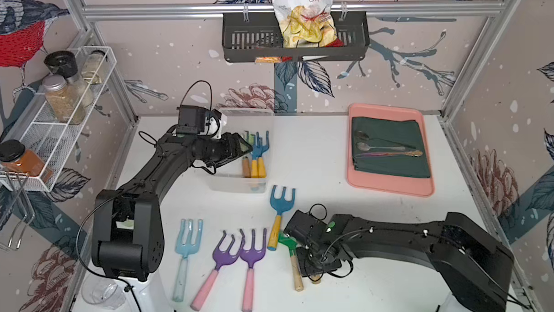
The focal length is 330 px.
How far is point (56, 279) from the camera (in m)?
0.856
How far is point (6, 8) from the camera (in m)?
0.720
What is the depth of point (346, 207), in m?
1.003
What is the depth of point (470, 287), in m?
0.447
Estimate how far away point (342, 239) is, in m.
0.597
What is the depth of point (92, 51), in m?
0.920
